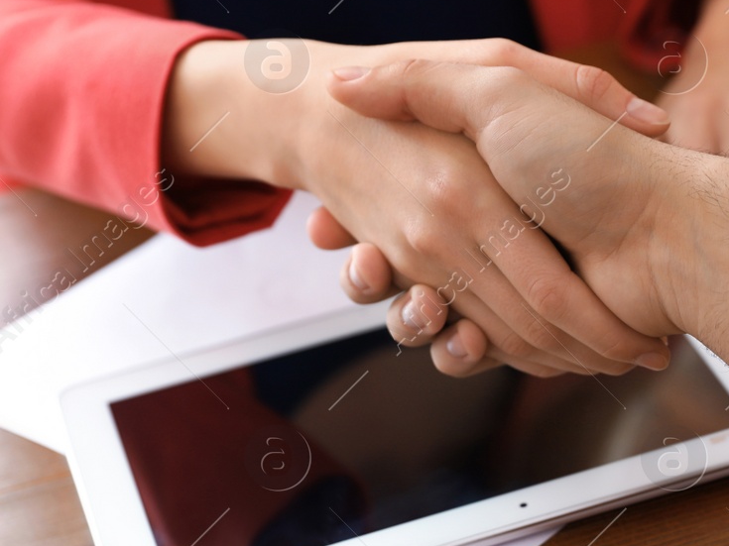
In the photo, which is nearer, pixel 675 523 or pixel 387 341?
pixel 675 523

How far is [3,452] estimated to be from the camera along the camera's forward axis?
728mm

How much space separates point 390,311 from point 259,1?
0.47 m

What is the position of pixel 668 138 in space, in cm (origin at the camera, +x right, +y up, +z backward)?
(22, 10, -90)

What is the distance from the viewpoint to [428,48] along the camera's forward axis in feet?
2.58

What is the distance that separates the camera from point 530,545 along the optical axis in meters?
0.62

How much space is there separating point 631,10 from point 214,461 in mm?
545

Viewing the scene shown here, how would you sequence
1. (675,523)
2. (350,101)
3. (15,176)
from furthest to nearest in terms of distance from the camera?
(15,176) > (350,101) > (675,523)

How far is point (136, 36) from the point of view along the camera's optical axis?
33.5 inches

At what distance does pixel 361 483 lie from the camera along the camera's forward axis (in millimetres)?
662

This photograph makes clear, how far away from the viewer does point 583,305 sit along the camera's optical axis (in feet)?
2.36

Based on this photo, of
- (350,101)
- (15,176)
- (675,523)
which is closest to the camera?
(675,523)

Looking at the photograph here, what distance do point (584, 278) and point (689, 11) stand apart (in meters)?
0.41

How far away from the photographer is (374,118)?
0.78m

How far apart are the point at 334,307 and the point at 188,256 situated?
0.13 meters

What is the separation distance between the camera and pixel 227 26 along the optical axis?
44.8 inches

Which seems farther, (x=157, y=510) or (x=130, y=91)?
(x=130, y=91)

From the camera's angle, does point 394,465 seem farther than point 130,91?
No

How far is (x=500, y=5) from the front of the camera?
1186 millimetres

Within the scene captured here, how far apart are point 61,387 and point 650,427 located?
33 cm

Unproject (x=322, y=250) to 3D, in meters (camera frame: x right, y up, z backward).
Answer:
(-0.03, 0.02, -0.86)

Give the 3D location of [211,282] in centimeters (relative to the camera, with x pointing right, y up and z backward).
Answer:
(-10, -1, -85)

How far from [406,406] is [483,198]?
5.4 inches
